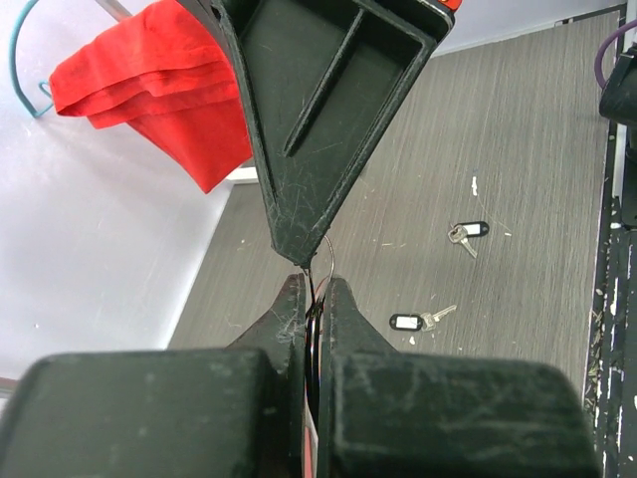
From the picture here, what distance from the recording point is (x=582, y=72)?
0.534 meters

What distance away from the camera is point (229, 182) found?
0.901 metres

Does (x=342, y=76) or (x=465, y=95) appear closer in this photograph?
(x=342, y=76)

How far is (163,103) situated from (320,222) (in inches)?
21.57

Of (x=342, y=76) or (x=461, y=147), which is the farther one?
(x=461, y=147)

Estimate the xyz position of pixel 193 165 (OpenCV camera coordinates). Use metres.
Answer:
(-0.223, -0.134, 0.693)

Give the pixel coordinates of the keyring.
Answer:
[325,260]

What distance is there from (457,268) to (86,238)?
2.053 feet

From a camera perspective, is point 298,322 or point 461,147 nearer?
point 298,322

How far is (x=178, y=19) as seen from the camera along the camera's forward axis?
0.479 metres

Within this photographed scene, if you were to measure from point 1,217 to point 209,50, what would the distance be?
41.8cm

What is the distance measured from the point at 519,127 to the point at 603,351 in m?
0.317

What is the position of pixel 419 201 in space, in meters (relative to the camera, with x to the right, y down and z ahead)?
(0.153, -0.060, 0.595)

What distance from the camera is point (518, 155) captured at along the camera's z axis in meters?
0.535

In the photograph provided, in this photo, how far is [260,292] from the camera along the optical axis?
0.707m

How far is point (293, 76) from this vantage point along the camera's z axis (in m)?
0.123

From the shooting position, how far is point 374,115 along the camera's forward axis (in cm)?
12.5

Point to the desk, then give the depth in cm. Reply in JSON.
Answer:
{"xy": [519, 119], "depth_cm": 55.8}

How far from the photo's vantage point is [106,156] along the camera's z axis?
710 mm
